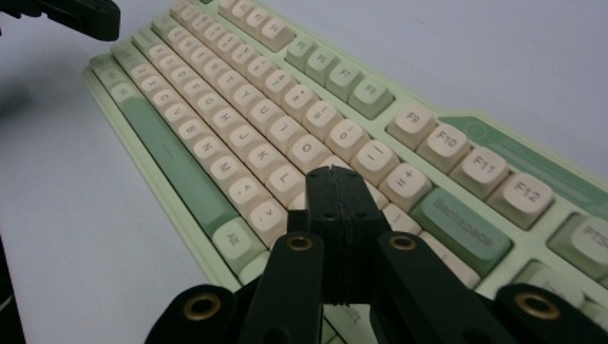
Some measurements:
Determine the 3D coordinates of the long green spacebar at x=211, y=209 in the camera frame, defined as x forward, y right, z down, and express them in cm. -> (15.4, -4.5, 1.9)
